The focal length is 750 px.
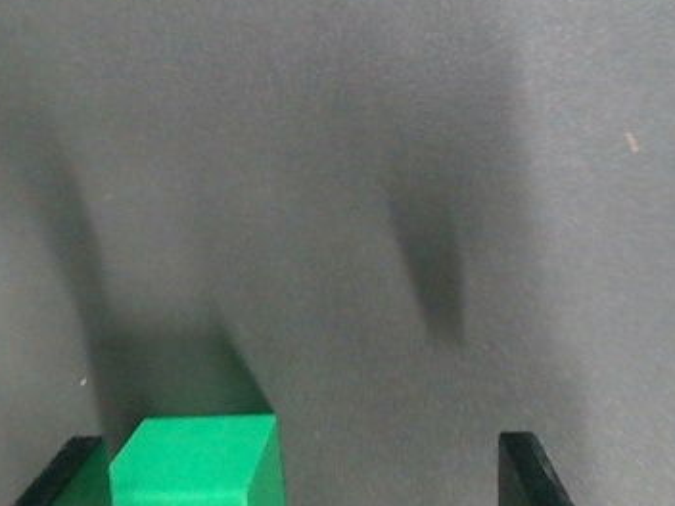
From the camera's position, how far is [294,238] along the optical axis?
174 mm

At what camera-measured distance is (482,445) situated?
0.596 feet

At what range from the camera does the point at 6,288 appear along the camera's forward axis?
184mm

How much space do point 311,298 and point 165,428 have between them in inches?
1.90

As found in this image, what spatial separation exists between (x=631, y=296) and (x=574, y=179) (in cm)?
3.0

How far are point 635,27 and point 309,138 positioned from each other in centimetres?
7.5

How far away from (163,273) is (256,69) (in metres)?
0.053

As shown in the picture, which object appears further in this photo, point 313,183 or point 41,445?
point 41,445

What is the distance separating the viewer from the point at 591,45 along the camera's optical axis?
15.6 cm

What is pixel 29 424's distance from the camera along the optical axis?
0.192 metres

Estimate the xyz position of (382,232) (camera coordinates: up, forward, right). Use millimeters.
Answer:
(5, 171, 10)

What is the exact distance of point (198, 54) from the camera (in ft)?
0.544

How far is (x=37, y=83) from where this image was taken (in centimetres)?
17.1

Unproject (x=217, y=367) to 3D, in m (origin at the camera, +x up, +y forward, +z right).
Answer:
(-0.028, 0.184, -0.029)

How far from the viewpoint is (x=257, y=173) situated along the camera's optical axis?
0.561ft

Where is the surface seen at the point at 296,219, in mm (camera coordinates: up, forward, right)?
(8, 173, -9)

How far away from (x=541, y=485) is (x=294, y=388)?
7.1 cm

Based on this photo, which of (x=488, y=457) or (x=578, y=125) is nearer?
(x=578, y=125)

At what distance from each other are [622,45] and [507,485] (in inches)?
3.72

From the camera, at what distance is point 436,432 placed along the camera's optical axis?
7.16 inches
